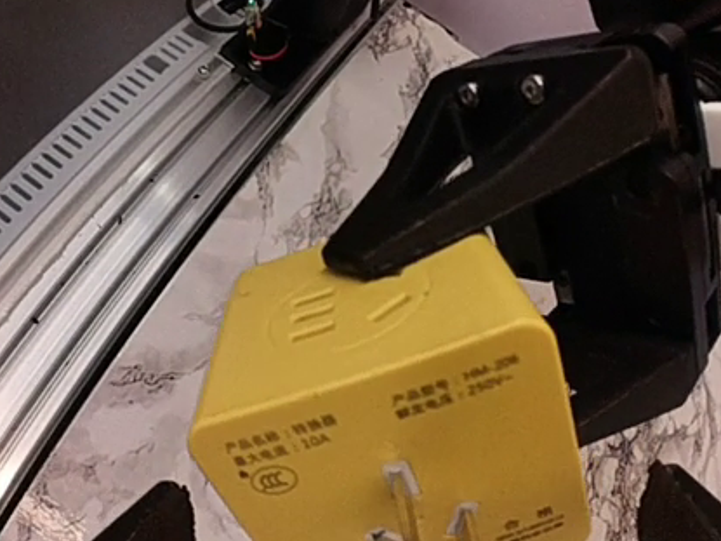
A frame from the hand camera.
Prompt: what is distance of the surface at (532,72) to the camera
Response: 13.3 centimetres.

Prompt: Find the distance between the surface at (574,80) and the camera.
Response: 12.0 centimetres.

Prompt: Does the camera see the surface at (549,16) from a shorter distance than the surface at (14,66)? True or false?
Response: False.

